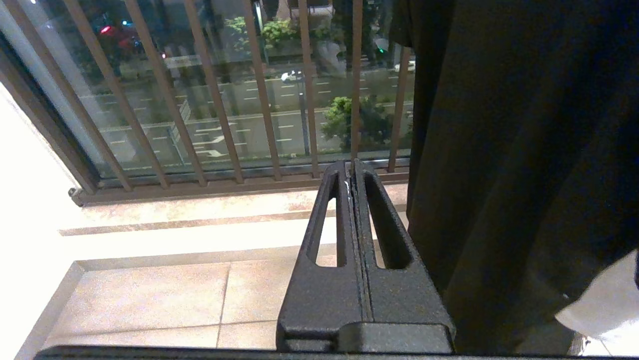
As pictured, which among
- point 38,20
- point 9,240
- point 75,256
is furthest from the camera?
point 75,256

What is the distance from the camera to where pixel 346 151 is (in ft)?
3.504

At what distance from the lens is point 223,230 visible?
3.641 ft

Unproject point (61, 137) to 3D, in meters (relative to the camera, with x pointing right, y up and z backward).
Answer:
(-0.772, 0.133, -0.957)

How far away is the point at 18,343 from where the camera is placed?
3.261 feet

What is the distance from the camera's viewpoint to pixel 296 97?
3.006 ft

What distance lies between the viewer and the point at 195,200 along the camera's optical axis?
1.082 metres

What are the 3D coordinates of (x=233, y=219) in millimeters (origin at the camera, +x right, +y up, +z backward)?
(-282, -116, -1041)

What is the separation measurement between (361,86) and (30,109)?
904mm

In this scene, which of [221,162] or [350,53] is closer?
[350,53]

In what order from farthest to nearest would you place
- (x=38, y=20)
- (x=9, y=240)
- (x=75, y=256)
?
(x=75, y=256)
(x=9, y=240)
(x=38, y=20)

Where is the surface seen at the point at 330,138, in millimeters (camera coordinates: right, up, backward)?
(24, 138, -1026)

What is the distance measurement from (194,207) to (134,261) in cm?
35.9

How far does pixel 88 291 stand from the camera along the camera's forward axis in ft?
3.784

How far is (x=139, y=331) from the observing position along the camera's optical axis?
1.044m

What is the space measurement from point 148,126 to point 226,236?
17.10 inches

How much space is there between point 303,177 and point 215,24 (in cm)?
50.9

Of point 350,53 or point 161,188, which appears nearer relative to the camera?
point 350,53

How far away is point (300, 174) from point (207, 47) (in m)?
0.467

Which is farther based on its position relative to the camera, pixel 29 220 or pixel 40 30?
pixel 29 220

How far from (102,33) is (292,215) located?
0.686 meters

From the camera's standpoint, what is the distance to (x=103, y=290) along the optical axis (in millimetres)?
1153

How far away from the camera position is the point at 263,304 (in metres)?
1.095
